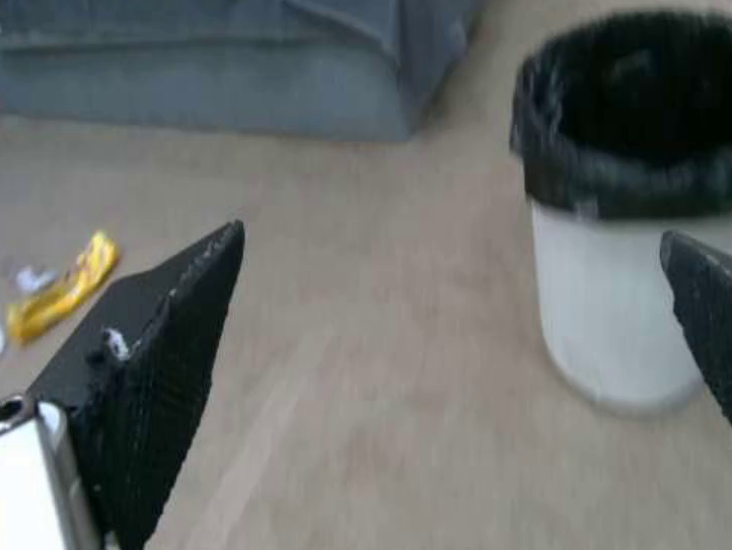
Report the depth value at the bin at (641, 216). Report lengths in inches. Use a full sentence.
The camera is separated from the bin at (641, 216) by 15.0 inches.
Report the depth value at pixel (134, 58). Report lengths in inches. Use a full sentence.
The camera is separated from pixel (134, 58) by 45.6 inches.
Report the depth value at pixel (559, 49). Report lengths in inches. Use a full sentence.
The camera is separated from pixel (559, 49) by 20.8 inches.
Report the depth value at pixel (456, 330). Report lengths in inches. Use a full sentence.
The camera is separated from pixel (456, 330) by 26.3 inches.
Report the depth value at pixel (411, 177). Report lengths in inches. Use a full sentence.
The camera is separated from pixel (411, 177) by 35.4 inches.
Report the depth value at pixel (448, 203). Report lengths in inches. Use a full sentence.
The camera is separated from pixel (448, 203) by 32.7 inches.
